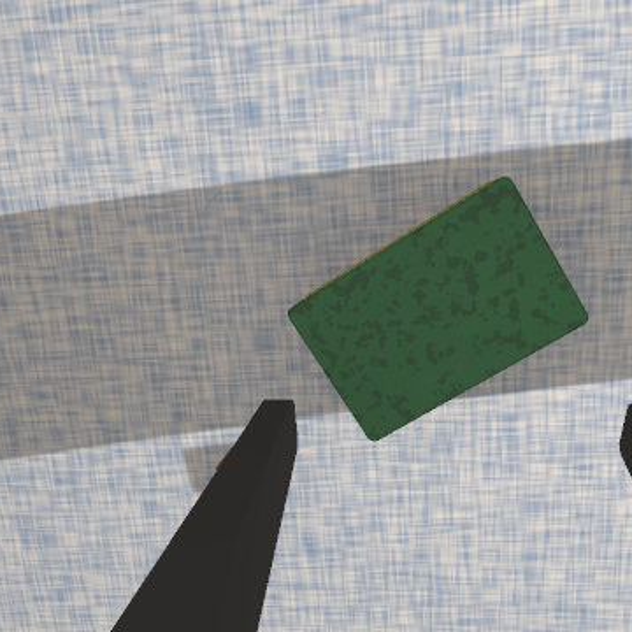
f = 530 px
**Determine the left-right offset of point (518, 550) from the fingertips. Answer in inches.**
It's 1.7 inches right.

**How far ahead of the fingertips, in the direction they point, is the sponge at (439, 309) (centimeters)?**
8.2 centimeters forward.

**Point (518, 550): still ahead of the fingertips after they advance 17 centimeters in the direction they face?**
no

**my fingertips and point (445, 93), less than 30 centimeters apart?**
yes

